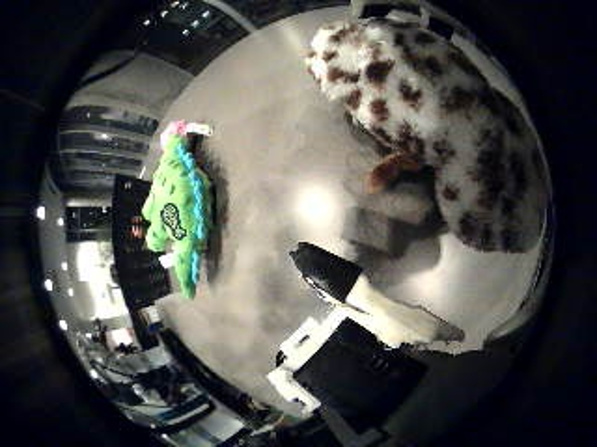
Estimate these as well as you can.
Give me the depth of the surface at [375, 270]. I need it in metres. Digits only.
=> 0.094
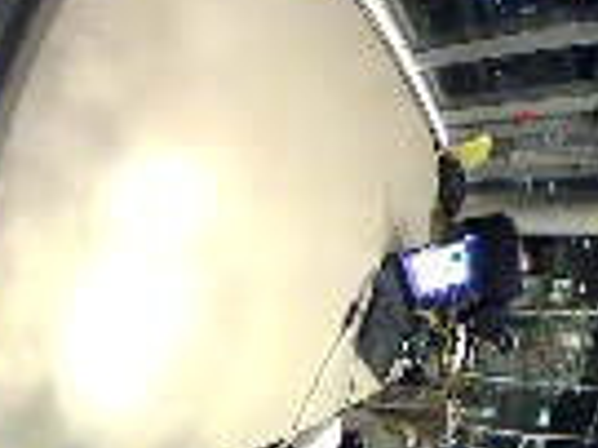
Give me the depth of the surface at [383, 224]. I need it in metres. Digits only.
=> 0.887
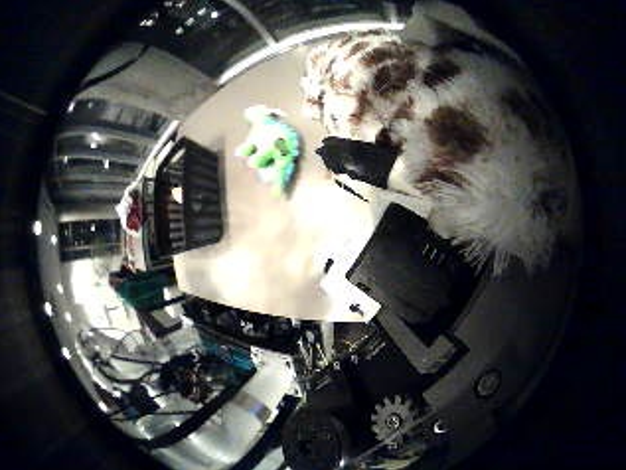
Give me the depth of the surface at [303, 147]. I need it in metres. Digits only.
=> 0.333
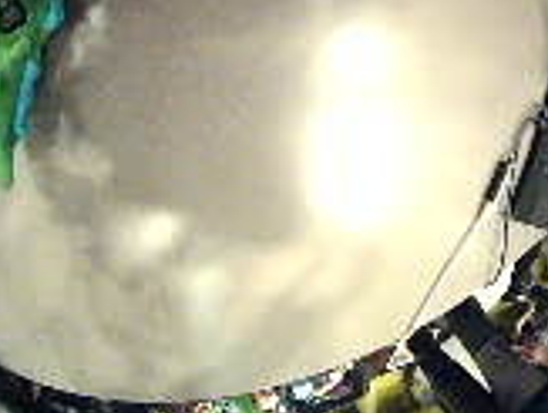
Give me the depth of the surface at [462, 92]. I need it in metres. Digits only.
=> 0.190
